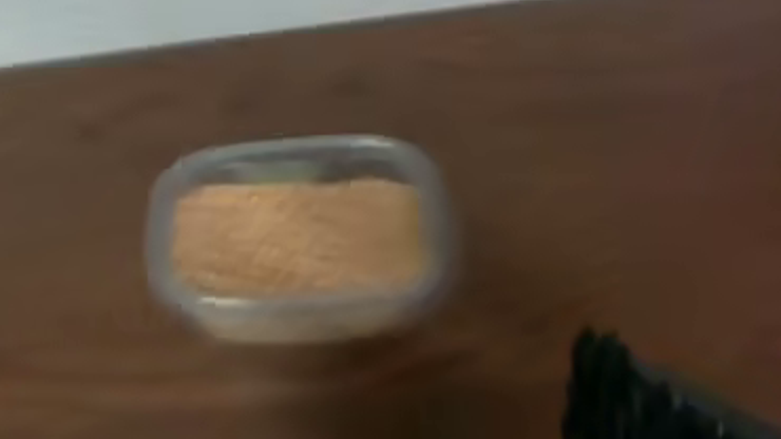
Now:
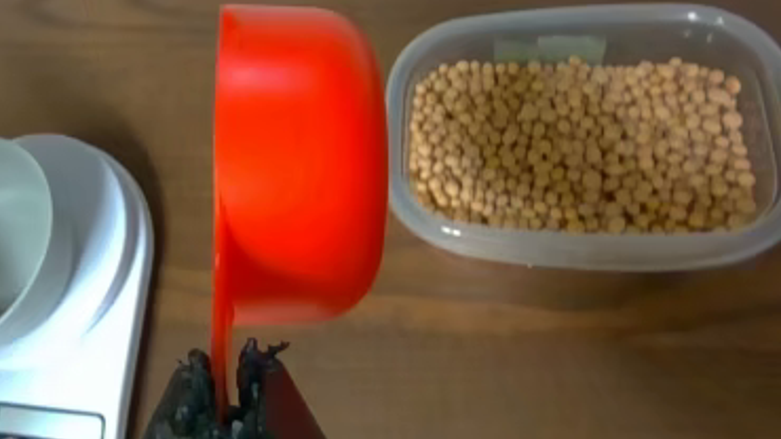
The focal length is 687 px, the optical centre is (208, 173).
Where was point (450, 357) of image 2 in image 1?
[219, 429]
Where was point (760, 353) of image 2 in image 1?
[449, 395]
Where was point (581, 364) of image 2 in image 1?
[322, 420]
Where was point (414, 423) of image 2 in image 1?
out of view
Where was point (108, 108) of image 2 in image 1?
out of view
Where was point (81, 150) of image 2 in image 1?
out of view
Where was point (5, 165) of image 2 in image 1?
out of view
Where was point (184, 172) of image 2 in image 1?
out of view
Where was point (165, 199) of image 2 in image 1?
out of view
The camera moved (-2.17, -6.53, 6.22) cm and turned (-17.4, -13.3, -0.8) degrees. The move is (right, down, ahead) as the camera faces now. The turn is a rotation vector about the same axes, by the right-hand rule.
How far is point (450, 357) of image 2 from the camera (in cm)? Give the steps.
In image 1: (219, 429)
Lens distortion: small
Corrected for the turn = (219, 429) rotated by (17.4, 13.3, 0.8) degrees = (375, 214)
Parallax in y = 214 - 357 = -143 px
Pixels from centre = 214 - 173 = 41 px
Depth = (focal length · move down - pixels from centre · move ahead) / parallax = (687 · (-6.53) - 41 · 6.22) / (-143) = (-4486.11 - 255.02) / (-143) = -4741.13 / (-143) = 33.2 cm
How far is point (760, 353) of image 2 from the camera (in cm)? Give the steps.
In image 1: (449, 395)
Lens distortion: too large to triangulate
Depth by eye ≈ 29.2 cm
